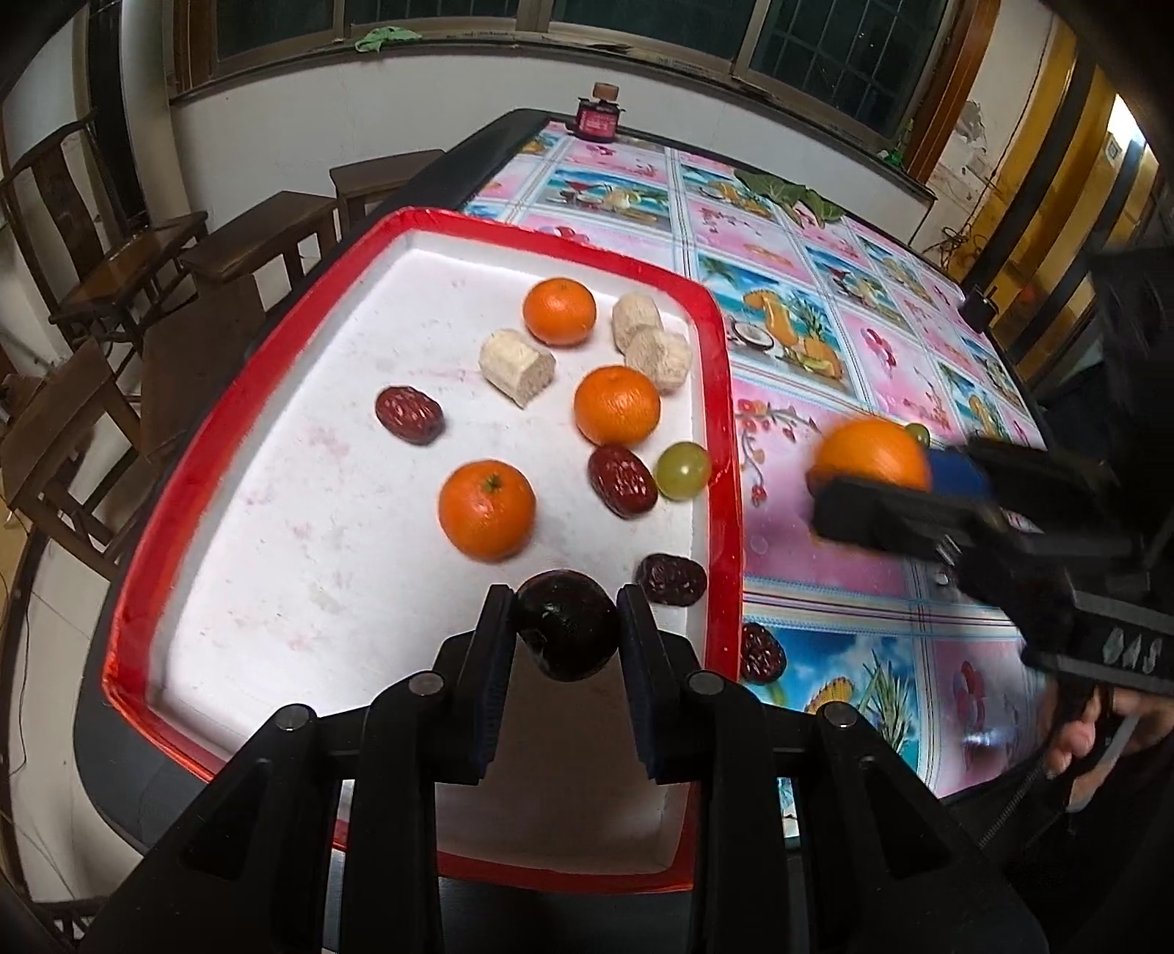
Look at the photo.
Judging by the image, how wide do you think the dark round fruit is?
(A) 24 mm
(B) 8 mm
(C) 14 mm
A
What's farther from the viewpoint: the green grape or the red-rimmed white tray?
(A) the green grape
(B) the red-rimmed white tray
B
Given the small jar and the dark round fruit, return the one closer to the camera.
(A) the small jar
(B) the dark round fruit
B
